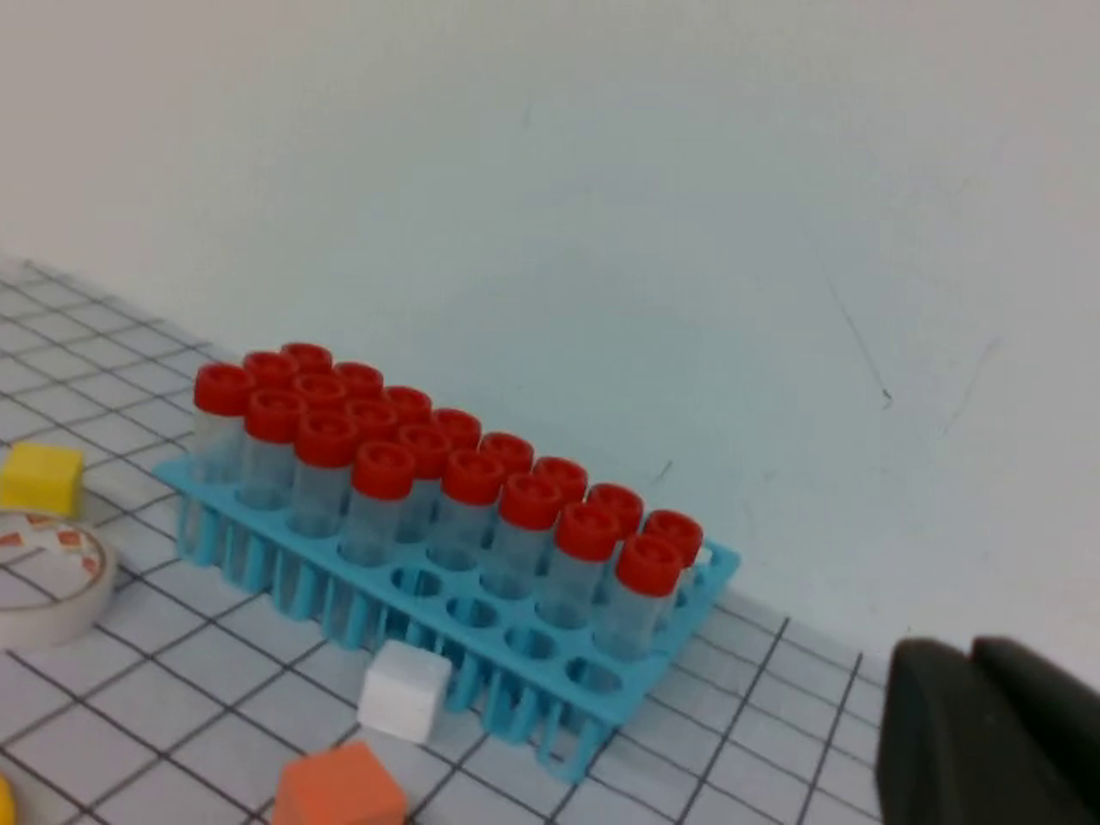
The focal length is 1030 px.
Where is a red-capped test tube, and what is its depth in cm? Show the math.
Location: (384, 471)
Edge pixels: (368, 564), (388, 443)
Size in pixels = √((388 − 368)² + (564 − 443)²) = 123 px
Actual size ≈ 5.9 cm
Depth = focal length × actual size ÷ size in pixels = 1030 × 5.9 ÷ 123 = 49.4 cm
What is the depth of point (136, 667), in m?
0.454
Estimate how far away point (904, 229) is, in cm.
55.6
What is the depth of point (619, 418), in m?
0.664
